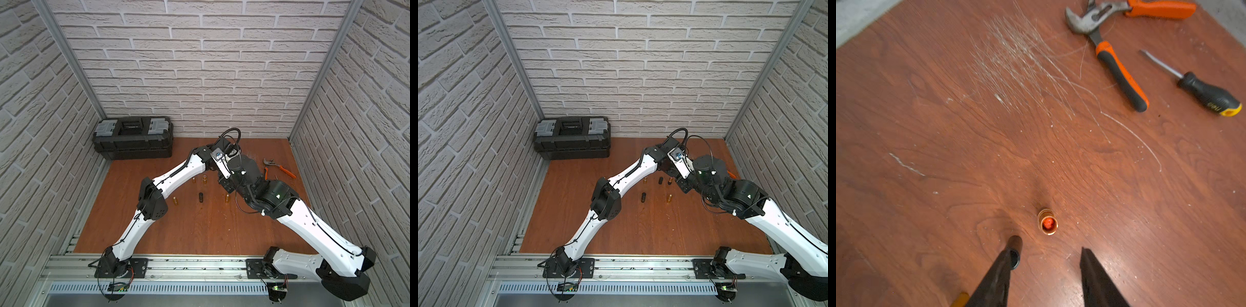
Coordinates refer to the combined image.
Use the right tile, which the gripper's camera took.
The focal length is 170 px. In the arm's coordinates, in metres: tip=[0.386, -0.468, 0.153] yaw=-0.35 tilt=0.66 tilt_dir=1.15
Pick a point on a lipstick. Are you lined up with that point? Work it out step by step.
Lipstick: pixel (1048, 223)
Where the gripper would land if lowered vertically: (1042, 225)
Gap right in the picture ≈ 0.006 m
Gap up in the picture ≈ 0.002 m
Picture right, in the arm's axes = (cos(yaw), sin(yaw)) = (cos(-0.35), sin(-0.35)) = (0.939, -0.343)
Picture up, in the arm's axes = (-sin(yaw), cos(yaw)) = (0.343, 0.939)
Move = gap right × picture right + gap up × picture up = 0.006 × (0.939, -0.343) + 0.002 × (0.343, 0.939) = (0.006, 0.000) m
Goal = tip + move = (0.386, -0.468) + (0.006, 0.000) = (0.392, -0.468) m
Length of the move = √(0.006² + 0.000²) = 0.006 m
Lined up (within 0.02 m)? 0.006 < 0.02, so yes
